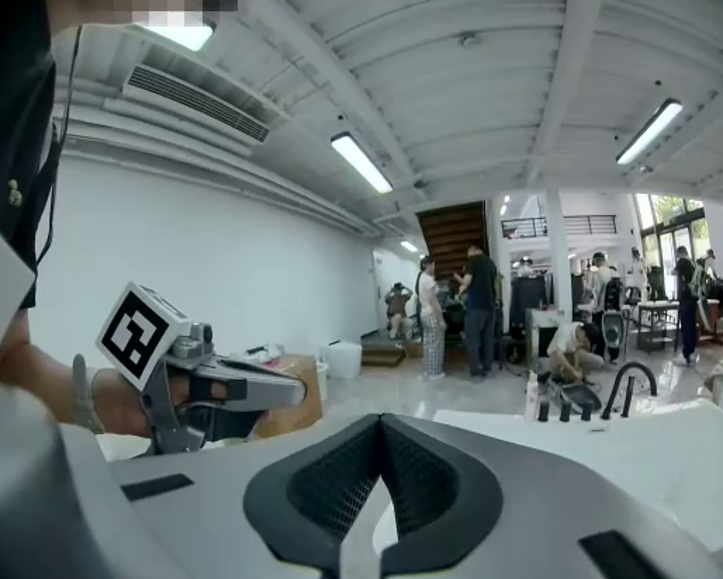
**How far off is the surface at [500, 211] from whoever took this picture?**
Roughly 9.8 feet from the viewpoint.

**I wonder if the surface at [539, 339] is further away from the camera than the surface at [262, 381]. (yes/no)**
Yes.

**Pick the farther one: the surface at [395, 187] or the surface at [283, 370].**
It's the surface at [395, 187].

**distance from camera to the surface at [414, 235]?**
Roughly 15.7 feet from the viewpoint.

**I'm checking: the surface at [267, 364] further than 9 feet from the camera? (yes/no)**
No.

**What is the Euclidean distance between the surface at [262, 381] and the surface at [500, 211]?**
My estimate is 12.8 feet.

